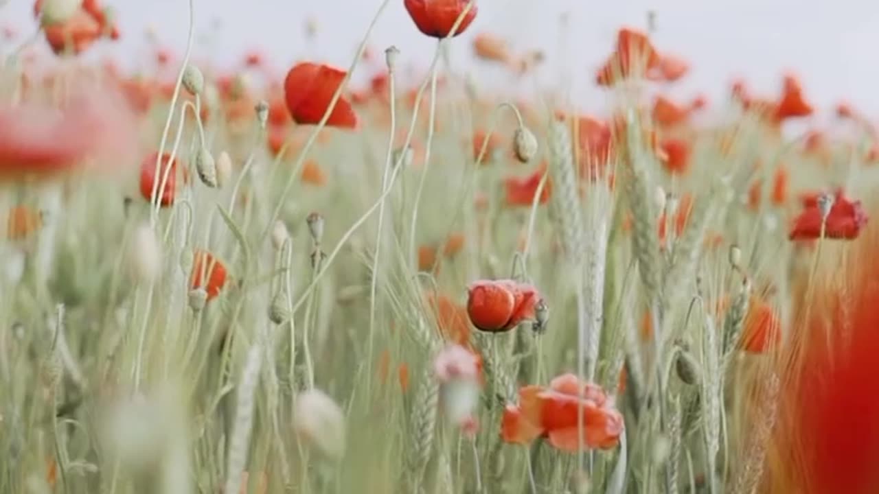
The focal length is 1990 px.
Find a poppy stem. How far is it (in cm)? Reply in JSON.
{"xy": [380, 230], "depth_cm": 116.8}
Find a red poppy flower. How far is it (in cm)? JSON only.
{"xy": [564, 416], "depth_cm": 107.9}
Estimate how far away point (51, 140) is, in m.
0.816
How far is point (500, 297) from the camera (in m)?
1.107
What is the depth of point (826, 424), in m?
0.829
